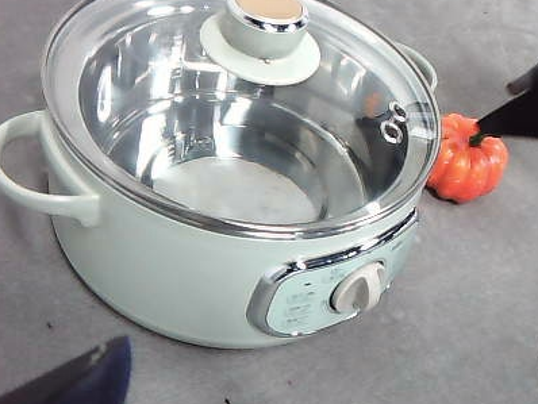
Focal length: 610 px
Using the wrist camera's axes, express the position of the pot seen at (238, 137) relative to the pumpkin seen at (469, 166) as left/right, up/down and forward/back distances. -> 19.7 centimetres left; 2.2 centimetres up; 2.6 centimetres back.
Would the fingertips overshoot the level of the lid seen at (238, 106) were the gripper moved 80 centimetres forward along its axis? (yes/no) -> Yes.
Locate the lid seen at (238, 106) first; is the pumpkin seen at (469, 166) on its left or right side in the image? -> Right.
